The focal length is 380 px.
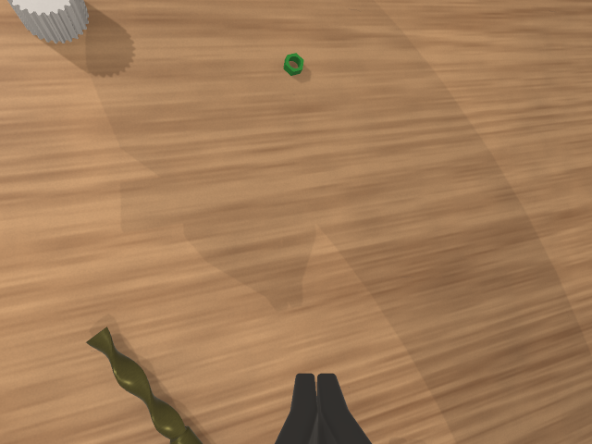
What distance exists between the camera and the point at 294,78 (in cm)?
20.6

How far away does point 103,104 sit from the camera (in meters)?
0.177

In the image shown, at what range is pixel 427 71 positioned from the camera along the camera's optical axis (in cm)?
23.2

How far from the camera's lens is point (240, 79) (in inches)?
7.76

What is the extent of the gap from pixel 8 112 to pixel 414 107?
208 mm

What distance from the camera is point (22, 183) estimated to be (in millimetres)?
164

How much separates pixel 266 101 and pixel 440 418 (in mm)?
200

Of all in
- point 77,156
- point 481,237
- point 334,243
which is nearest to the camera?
point 77,156

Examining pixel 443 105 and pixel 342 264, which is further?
pixel 443 105

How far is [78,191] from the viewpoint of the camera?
17.0cm

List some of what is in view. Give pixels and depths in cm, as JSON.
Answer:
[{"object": "nut", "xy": [297, 60], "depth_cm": 20.4}]

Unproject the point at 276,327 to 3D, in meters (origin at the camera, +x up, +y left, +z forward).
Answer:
(-0.053, 0.010, 0.189)

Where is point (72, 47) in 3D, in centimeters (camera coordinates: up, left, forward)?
(8.1, 10.4, 17.5)

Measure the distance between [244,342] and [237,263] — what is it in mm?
39

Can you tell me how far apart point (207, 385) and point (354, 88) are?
0.176 metres

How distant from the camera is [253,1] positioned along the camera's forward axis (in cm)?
20.4

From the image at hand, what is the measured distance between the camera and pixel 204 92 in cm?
19.1
